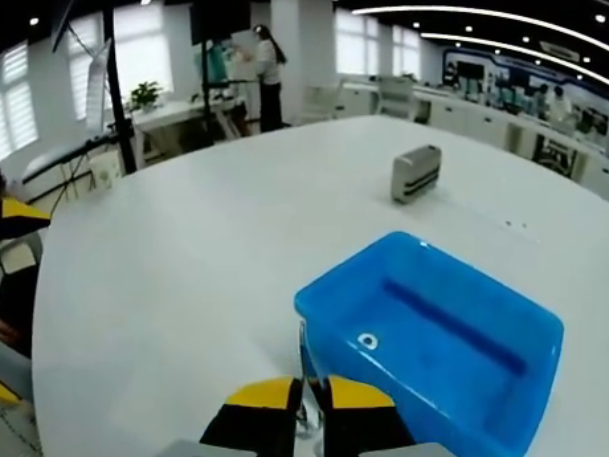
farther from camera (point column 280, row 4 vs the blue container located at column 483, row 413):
point column 280, row 4
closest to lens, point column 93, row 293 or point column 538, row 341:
point column 538, row 341
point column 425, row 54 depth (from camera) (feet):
17
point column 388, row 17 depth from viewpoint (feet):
15
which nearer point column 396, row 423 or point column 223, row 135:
point column 396, row 423
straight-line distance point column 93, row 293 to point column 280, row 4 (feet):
15
